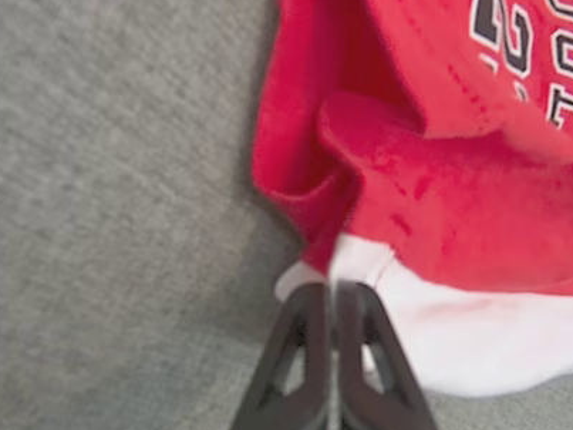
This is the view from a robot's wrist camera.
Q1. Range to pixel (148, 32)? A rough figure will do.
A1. ~90 millimetres

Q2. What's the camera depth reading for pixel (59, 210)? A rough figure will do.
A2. ~86 millimetres

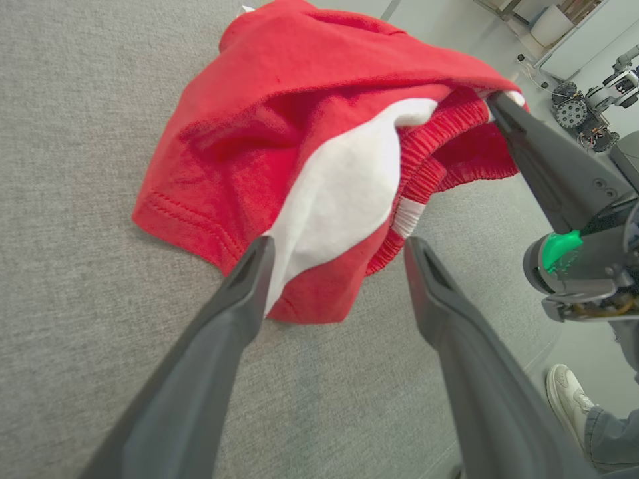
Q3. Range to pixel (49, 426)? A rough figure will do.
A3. ~101 millimetres

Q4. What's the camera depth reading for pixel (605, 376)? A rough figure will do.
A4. ~981 millimetres

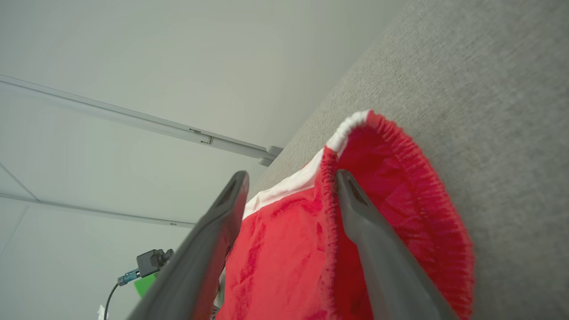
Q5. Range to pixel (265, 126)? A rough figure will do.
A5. ~656 millimetres

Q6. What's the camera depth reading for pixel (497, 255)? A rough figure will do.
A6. ~75 millimetres

